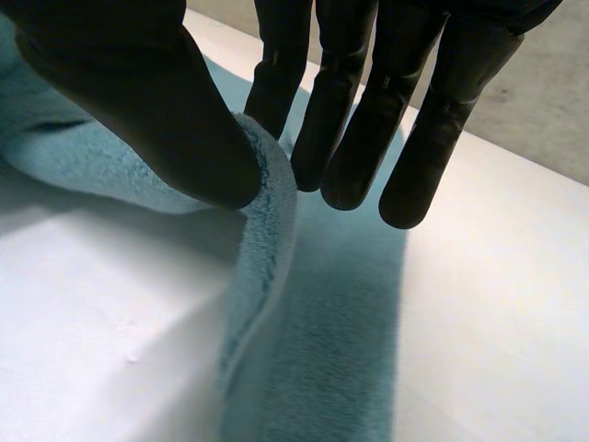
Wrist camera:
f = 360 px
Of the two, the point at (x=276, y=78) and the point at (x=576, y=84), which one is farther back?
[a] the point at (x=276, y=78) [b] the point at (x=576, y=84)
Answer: b
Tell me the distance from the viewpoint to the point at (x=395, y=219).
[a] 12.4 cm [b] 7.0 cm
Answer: a
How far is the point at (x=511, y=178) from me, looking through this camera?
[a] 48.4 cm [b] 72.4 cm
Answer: a
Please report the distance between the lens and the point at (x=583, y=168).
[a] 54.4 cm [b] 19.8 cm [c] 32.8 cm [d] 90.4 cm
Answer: a
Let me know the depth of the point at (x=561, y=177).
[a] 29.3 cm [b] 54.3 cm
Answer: b
